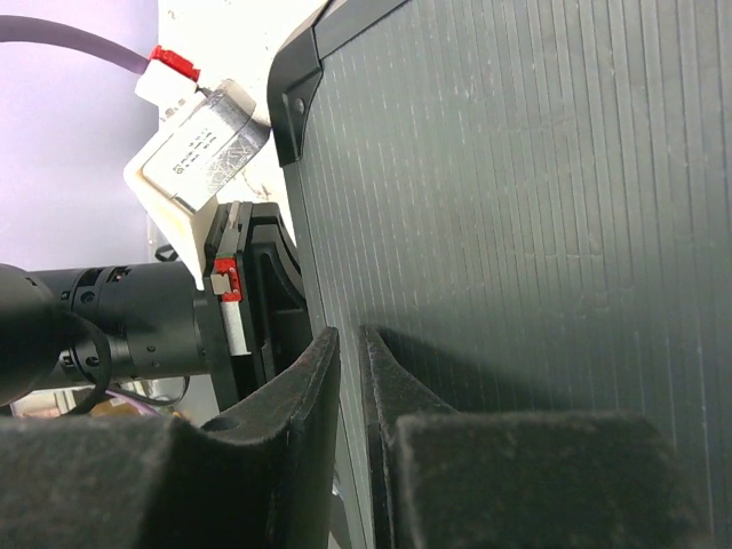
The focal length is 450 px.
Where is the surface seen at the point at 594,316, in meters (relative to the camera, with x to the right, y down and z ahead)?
(0.044, 0.007, 0.087)

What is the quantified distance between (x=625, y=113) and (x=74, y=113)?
65.7cm

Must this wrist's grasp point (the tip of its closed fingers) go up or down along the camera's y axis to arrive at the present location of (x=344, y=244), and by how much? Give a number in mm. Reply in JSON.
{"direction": "up", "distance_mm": 30}

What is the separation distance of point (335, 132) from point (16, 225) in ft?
2.138

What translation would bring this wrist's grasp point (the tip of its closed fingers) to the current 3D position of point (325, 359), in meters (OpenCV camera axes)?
(-0.005, 0.001, -0.037)

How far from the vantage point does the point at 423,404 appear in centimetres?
8.3

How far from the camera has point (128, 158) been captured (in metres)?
0.630

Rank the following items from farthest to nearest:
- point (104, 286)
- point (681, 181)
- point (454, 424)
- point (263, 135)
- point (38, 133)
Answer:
point (38, 133), point (104, 286), point (263, 135), point (681, 181), point (454, 424)

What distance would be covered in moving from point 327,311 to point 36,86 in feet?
1.838

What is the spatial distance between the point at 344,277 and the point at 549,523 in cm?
12.6

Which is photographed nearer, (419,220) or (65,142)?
(419,220)

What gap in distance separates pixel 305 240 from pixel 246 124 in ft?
0.147

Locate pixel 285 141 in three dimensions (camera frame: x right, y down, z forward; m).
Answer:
(-0.029, -0.047, 0.155)

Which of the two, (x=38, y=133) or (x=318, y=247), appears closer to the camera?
(x=318, y=247)

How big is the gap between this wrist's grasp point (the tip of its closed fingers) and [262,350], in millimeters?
69

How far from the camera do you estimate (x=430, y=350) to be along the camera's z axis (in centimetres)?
12.6

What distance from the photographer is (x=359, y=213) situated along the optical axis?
0.447 ft

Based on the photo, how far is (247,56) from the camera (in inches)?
13.63

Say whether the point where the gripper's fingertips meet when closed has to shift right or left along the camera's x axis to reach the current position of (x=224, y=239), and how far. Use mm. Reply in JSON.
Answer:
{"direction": "left", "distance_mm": 54}

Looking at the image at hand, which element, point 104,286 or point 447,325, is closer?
point 447,325

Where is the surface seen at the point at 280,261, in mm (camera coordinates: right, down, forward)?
(-38, -7, 193)

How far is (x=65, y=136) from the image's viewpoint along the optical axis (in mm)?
563

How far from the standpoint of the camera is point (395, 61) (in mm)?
109

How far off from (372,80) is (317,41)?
26 mm

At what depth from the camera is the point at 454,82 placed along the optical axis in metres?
0.099

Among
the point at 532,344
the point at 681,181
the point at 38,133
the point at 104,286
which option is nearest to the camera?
the point at 681,181

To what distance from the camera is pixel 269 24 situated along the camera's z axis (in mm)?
312
